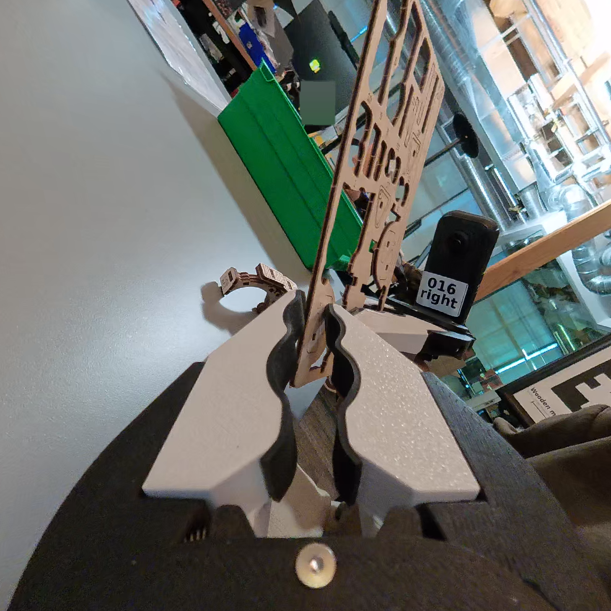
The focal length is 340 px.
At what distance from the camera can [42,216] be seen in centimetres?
15.8

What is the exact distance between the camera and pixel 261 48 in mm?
2642

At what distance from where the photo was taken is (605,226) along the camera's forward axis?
2.441m

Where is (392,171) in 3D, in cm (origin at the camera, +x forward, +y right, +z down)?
(17.1, 4.4, -6.4)

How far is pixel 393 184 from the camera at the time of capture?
6.96 inches

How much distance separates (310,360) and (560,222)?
457.9 cm

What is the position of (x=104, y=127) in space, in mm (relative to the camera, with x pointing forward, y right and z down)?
(247, -134, -117)

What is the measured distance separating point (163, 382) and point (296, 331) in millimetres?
80

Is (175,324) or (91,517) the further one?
(175,324)

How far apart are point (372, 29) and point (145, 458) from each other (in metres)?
0.157

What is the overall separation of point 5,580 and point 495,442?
0.122m

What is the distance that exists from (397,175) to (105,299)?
0.153 metres

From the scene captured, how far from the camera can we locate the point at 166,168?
0.972ft

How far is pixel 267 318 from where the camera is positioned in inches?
4.56

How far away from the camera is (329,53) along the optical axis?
204.73 inches

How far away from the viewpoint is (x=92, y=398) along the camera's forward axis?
0.127 meters

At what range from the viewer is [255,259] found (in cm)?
35.5

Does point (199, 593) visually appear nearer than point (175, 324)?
Yes

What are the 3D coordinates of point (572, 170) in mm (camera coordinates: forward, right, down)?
(3528, 2795, -1374)

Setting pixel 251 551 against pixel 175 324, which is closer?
pixel 251 551

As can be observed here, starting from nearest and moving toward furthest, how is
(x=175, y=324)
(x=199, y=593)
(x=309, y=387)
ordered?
1. (x=199, y=593)
2. (x=175, y=324)
3. (x=309, y=387)

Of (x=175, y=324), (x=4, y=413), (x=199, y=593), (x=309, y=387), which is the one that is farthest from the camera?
(x=309, y=387)

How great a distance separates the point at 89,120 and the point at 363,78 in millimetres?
191
